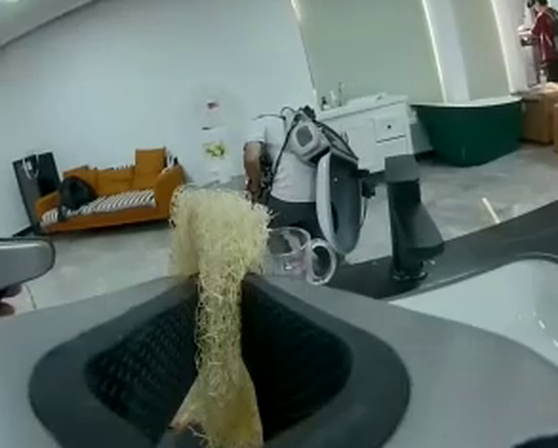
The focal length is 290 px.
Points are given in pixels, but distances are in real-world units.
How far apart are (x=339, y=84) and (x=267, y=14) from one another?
3.504 ft

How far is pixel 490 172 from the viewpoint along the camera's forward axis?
2328mm

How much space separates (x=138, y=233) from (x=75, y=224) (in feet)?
2.396

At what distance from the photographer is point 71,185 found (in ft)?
8.511

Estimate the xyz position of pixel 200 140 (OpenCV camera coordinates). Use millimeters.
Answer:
(-834, -881, 2915)

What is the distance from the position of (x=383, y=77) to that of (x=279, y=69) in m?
1.152

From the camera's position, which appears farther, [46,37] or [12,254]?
[46,37]

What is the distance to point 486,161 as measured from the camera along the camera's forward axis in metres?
2.514

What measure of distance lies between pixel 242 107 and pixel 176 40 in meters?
1.032

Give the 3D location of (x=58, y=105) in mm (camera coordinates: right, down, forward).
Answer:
(-2692, -1304, 2658)

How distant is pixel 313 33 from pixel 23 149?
400.2 cm

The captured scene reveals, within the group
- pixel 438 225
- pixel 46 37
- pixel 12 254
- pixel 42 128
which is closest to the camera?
pixel 12 254

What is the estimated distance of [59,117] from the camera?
8.926ft

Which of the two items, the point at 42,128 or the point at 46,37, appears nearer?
the point at 46,37

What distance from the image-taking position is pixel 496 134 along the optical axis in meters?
2.406

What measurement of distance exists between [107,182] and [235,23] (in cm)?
228.5

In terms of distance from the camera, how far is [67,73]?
2494 millimetres

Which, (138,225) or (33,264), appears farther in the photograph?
(138,225)

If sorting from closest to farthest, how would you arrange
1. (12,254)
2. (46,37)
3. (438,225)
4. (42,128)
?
(12,254)
(438,225)
(46,37)
(42,128)

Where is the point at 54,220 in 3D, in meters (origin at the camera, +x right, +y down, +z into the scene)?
(-2.415, 0.097, 2.624)

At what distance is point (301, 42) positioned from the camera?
2550 millimetres

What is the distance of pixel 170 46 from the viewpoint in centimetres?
246.0

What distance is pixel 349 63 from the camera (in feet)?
8.838
